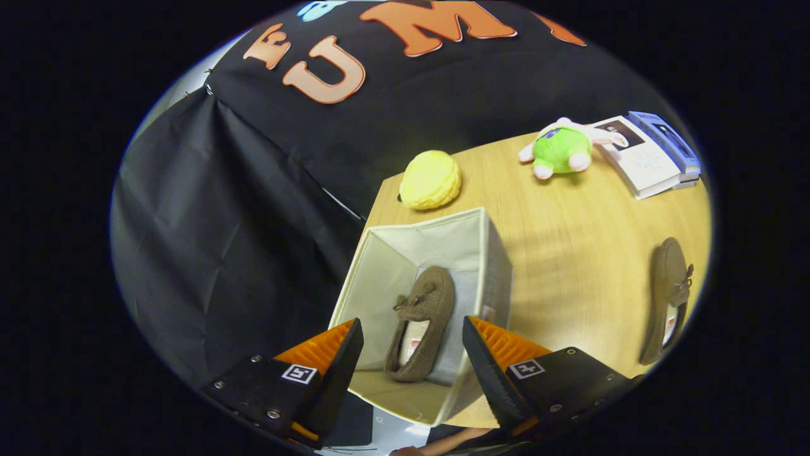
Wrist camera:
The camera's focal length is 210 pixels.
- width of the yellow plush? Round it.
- roughly 15 centimetres
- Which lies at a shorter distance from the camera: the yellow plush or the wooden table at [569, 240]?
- the wooden table
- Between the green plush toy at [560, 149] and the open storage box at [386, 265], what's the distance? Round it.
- roughly 38 centimetres
